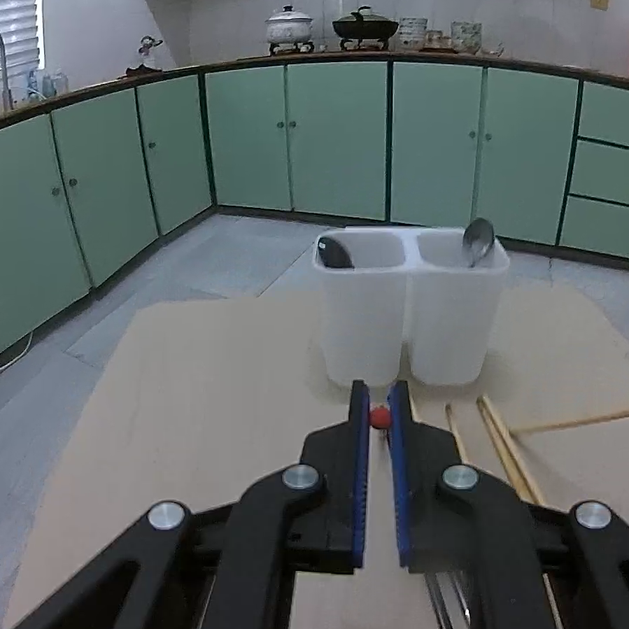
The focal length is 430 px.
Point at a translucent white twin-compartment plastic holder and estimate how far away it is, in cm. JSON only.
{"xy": [412, 288], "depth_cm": 31.5}
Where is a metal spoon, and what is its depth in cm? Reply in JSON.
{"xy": [478, 238], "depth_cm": 35.3}
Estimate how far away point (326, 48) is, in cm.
200.8
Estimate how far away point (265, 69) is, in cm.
163.2
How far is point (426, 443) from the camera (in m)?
0.093
